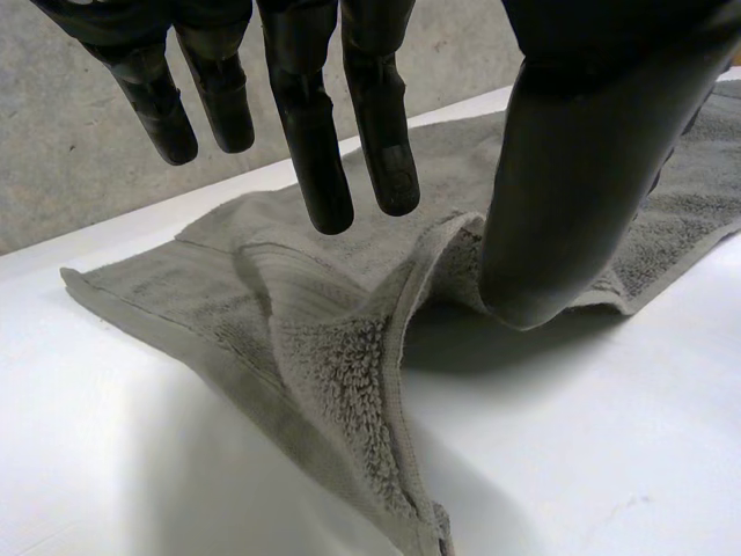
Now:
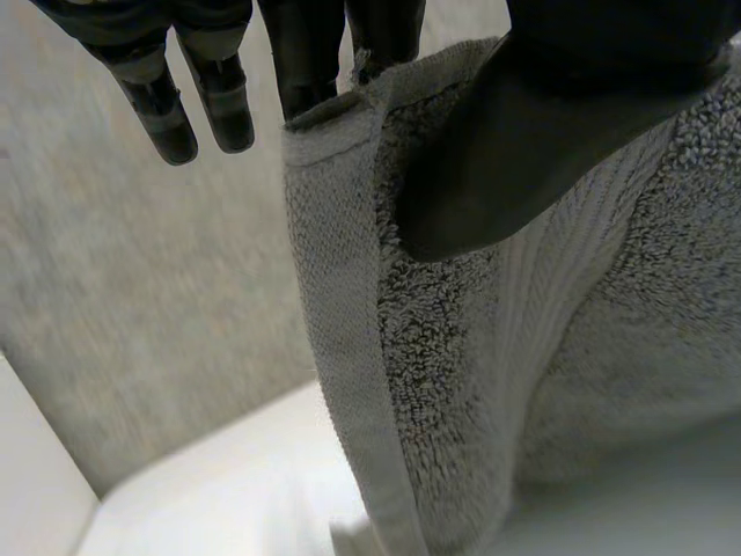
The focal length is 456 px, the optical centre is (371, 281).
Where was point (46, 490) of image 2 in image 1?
out of view
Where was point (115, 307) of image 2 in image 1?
out of view
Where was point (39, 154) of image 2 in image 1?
out of view
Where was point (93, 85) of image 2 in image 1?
out of view
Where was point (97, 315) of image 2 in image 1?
out of view
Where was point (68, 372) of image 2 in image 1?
out of view
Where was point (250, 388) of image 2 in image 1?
[10, 221]
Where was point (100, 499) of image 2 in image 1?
out of view
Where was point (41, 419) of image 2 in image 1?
out of view
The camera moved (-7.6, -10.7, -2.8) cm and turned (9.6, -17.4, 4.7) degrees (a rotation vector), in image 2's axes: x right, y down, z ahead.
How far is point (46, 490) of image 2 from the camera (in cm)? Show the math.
In image 1: out of view, so can't triangulate
Estimated depth ≈ 54.3 cm
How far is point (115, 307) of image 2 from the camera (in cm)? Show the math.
In image 1: out of view, so can't triangulate
Estimated depth ≈ 63.8 cm
